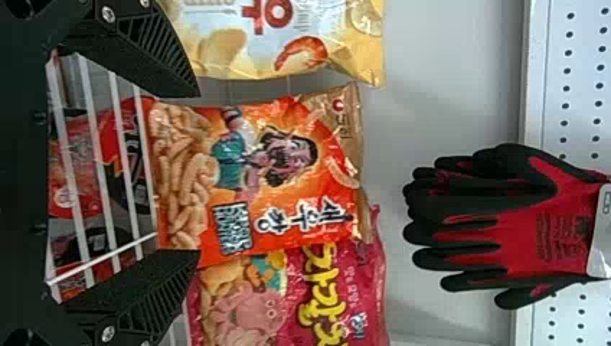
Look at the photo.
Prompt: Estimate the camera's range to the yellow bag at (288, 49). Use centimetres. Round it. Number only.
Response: 29

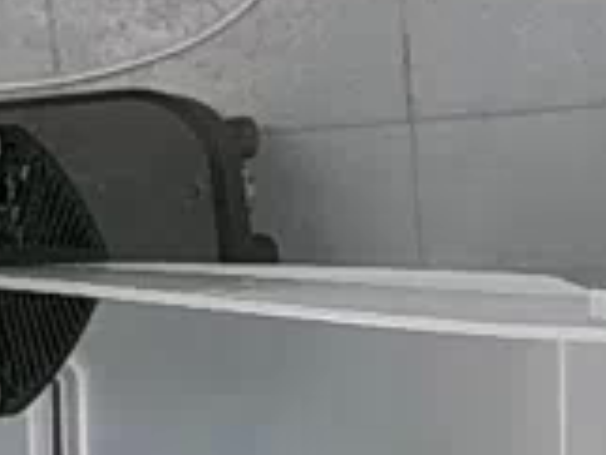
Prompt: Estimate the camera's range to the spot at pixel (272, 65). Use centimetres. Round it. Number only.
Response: 96

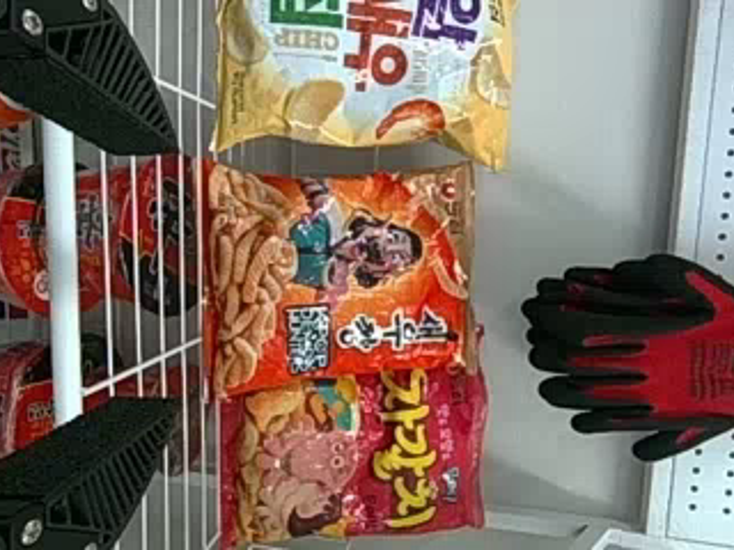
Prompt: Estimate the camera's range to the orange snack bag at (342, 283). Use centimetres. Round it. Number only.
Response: 36

